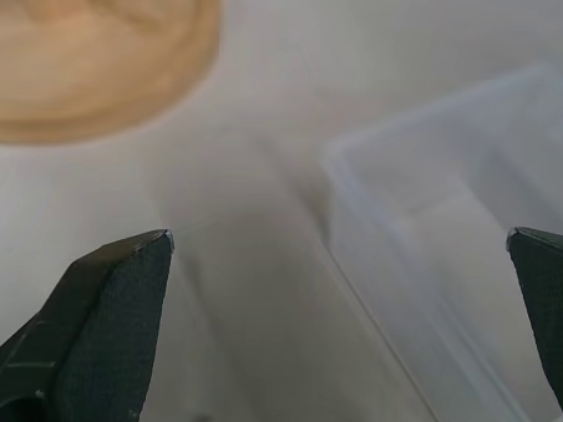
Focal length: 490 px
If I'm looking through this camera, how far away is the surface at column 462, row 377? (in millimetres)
135 millimetres
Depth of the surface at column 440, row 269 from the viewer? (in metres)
0.155 metres
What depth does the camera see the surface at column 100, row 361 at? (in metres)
0.069 metres
